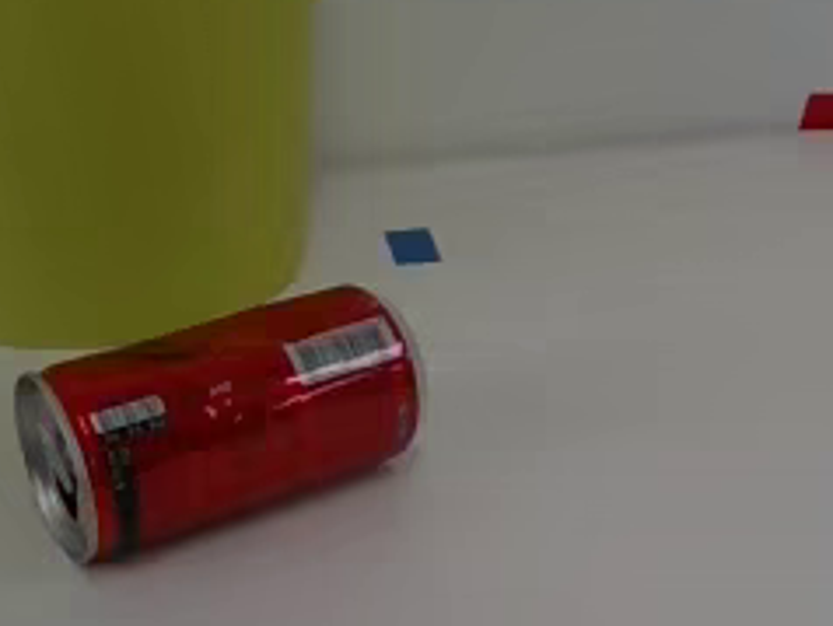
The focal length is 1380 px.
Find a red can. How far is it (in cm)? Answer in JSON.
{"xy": [113, 456], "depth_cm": 34.5}
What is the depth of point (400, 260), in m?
0.555
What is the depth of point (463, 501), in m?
0.398
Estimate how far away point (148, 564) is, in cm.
37.3
